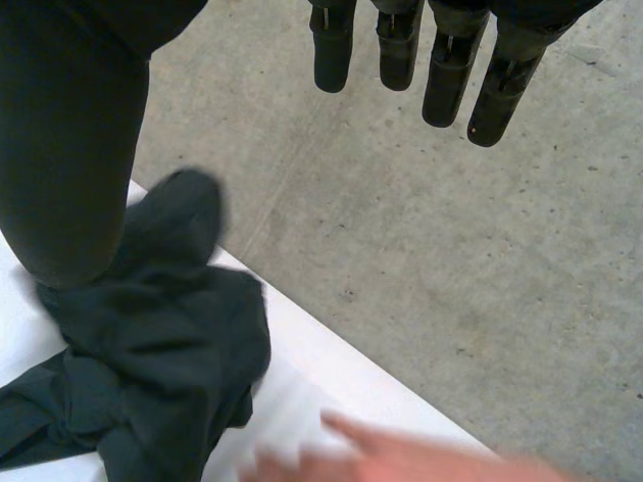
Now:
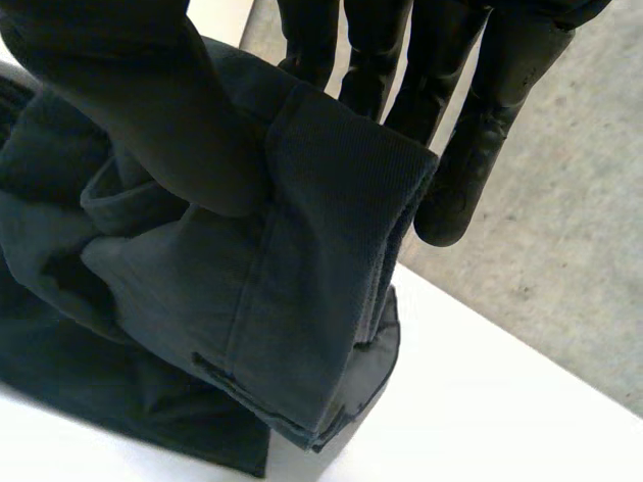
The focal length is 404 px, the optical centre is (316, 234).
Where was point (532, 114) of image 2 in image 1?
[367, 131]
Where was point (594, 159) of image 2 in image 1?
[411, 180]
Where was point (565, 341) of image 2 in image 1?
[379, 340]
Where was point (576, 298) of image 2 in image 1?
[389, 302]
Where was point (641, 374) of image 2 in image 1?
[432, 367]
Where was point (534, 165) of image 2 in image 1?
[364, 179]
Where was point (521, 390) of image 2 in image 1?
[327, 390]
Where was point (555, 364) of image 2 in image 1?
[370, 359]
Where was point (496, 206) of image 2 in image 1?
[331, 214]
